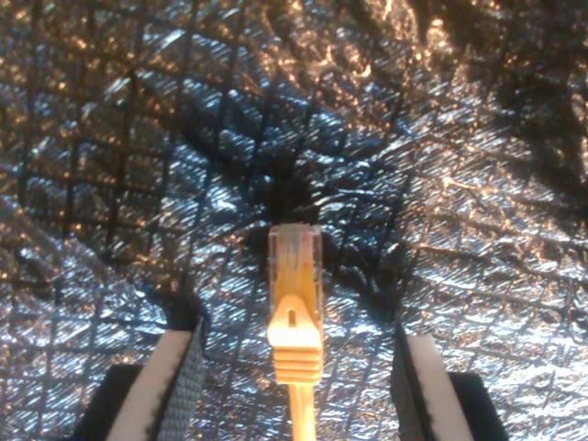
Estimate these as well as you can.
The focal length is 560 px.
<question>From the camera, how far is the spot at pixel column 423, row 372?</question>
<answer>105 millimetres.</answer>
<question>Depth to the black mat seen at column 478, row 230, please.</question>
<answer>133 millimetres.</answer>
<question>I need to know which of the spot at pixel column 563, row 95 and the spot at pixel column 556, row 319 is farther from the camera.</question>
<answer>The spot at pixel column 556, row 319.</answer>
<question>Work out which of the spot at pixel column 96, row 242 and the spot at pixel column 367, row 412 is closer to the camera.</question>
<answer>The spot at pixel column 96, row 242.</answer>
